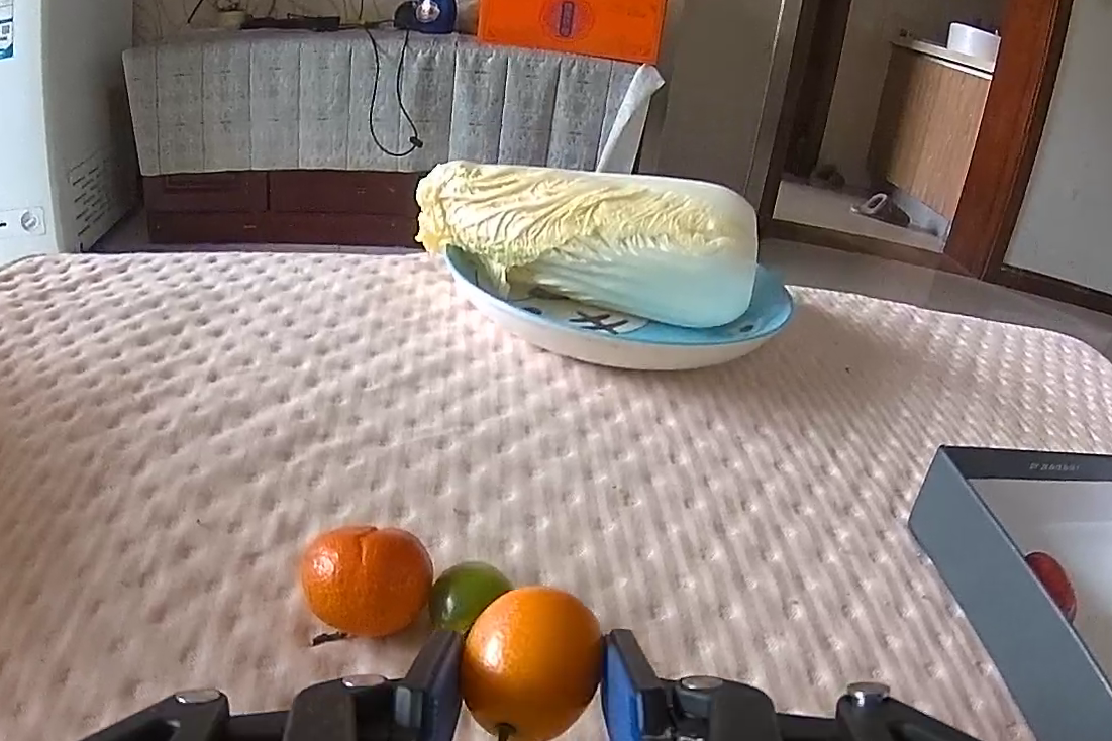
Of the dimpled tangerine located at (367,581) or the napa cabbage, which would a left-moving sweep hit last?
The dimpled tangerine.
Suppose the dimpled tangerine located at (367,581) is pushed on its right side, camera view. Does it slide toward the napa cabbage?
No.
